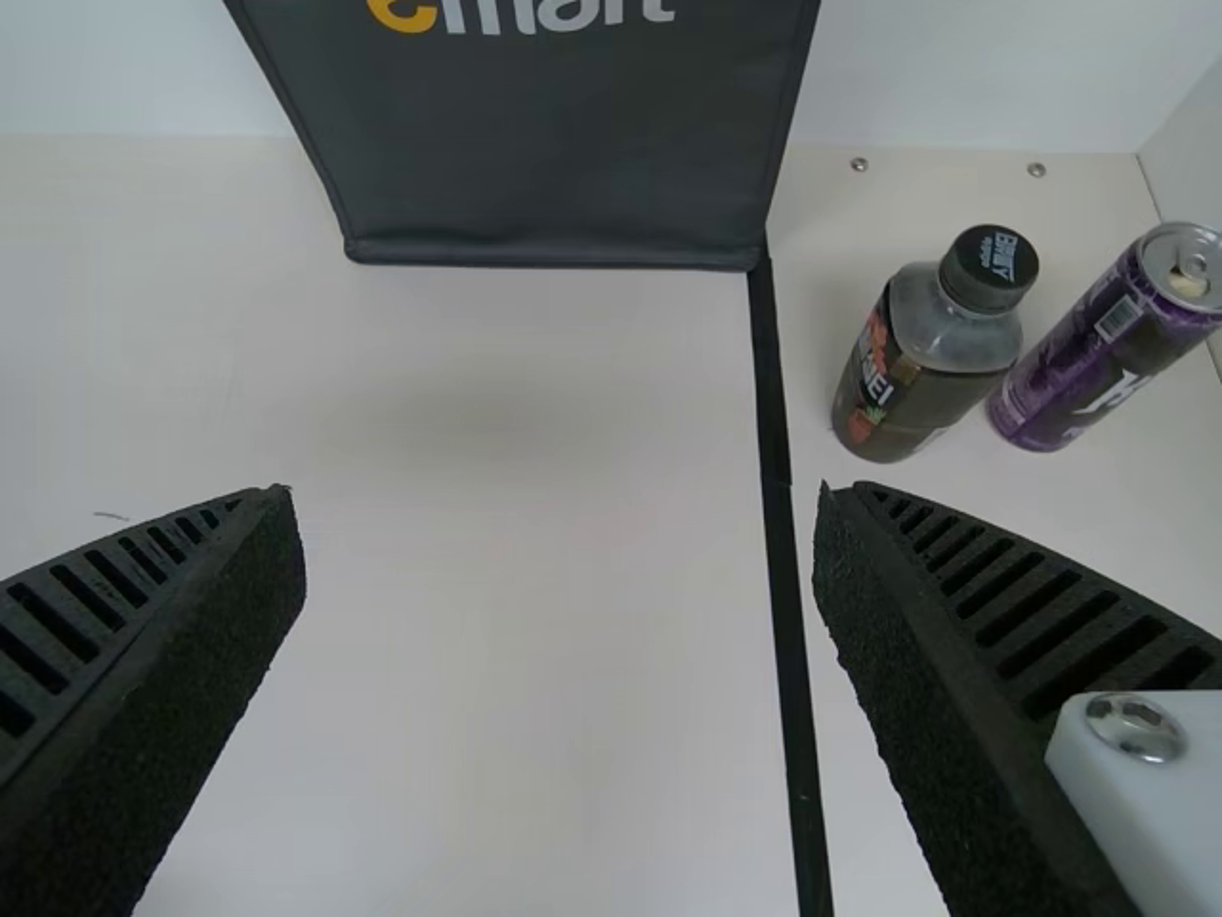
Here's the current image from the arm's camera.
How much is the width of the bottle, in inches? The estimated width of the bottle is 3 inches.
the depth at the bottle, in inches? In camera coordinates, the bottle has a depth of 15 inches.
